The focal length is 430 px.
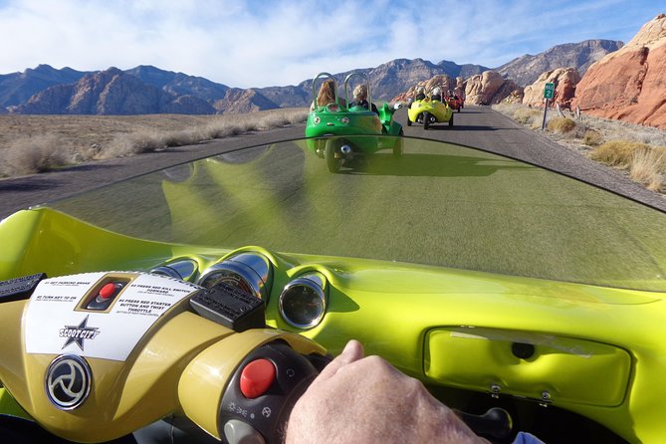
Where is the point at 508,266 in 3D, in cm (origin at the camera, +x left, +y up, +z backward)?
(-134, -34, -329)

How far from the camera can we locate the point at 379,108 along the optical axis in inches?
476

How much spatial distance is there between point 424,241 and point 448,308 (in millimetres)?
2567

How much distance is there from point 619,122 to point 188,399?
47414 millimetres

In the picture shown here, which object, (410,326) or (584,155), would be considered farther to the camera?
(584,155)

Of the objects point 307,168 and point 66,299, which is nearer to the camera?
point 66,299

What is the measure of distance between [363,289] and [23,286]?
1078 mm

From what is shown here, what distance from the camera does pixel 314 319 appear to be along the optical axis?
154cm

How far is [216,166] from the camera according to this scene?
7.41 ft

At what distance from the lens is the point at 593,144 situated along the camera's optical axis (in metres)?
16.2

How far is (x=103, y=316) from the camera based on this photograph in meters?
1.05

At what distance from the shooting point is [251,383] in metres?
0.84

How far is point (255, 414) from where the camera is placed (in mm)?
806

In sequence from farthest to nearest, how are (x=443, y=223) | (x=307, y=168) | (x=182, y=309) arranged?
1. (x=443, y=223)
2. (x=307, y=168)
3. (x=182, y=309)

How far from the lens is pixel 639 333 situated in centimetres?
131

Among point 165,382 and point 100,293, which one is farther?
point 100,293

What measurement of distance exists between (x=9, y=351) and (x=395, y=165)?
60.5 inches

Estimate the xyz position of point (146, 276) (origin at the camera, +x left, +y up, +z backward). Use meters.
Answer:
(0.54, -0.16, -1.25)

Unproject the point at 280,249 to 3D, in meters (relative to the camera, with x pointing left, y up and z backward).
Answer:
(0.30, -0.16, -2.48)

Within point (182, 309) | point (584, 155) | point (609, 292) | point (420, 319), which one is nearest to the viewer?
point (182, 309)

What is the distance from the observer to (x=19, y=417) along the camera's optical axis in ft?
3.55

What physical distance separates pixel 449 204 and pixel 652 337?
1.09 m

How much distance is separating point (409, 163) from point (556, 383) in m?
1.05
